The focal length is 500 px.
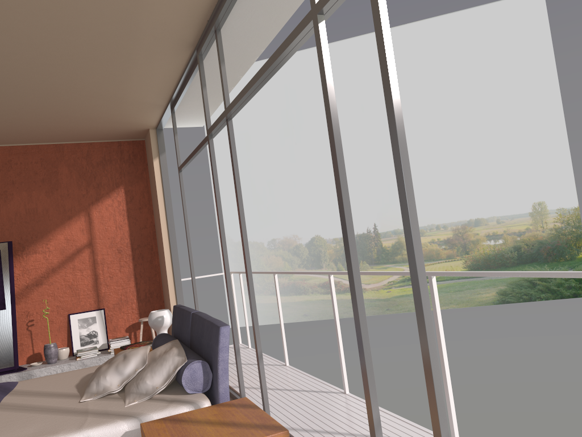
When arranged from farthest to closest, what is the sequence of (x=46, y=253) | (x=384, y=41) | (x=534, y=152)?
(x=534, y=152), (x=46, y=253), (x=384, y=41)

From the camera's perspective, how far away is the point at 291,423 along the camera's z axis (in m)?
3.64

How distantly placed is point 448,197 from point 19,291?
1857 cm

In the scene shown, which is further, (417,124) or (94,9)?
(417,124)

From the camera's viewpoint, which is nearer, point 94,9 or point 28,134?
point 94,9

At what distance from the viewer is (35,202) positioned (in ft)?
22.1

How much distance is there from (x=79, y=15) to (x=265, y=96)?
2130cm

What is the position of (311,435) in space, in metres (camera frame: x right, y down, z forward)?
(0.14, 1.45, 3.38)

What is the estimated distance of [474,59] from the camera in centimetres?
2160

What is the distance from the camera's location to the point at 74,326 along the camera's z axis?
6740mm

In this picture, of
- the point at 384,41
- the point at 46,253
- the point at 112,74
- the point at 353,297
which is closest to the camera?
the point at 384,41

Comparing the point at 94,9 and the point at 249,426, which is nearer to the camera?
the point at 249,426

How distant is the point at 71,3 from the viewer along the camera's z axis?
3406mm

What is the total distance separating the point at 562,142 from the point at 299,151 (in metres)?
11.2

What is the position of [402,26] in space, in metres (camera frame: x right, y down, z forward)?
(4.96, -8.56, 22.50)

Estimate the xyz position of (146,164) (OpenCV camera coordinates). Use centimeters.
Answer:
(-210, -78, 735)

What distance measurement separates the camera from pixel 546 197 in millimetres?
20724

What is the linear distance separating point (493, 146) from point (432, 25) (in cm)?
595

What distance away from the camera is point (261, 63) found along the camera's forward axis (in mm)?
24471

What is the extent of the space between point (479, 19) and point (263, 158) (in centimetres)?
1131

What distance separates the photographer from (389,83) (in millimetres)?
1904

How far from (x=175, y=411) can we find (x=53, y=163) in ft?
17.2

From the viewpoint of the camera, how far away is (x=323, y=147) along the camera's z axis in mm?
23530
